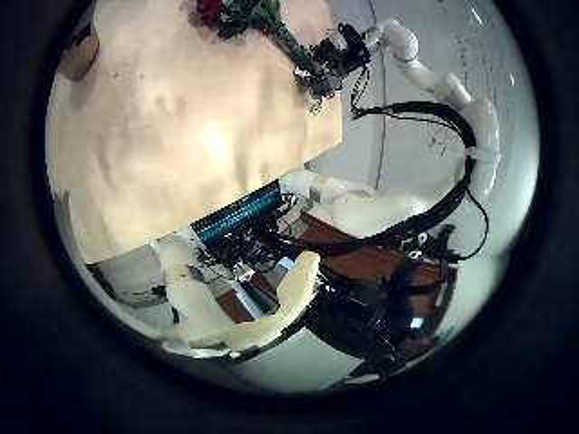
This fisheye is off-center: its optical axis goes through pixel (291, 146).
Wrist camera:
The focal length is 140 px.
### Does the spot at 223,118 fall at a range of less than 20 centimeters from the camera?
no

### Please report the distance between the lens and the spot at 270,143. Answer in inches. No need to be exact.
16

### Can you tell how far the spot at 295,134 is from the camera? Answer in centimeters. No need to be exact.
48

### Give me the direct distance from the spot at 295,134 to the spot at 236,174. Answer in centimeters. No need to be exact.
24

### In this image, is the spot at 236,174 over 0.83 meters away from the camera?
no

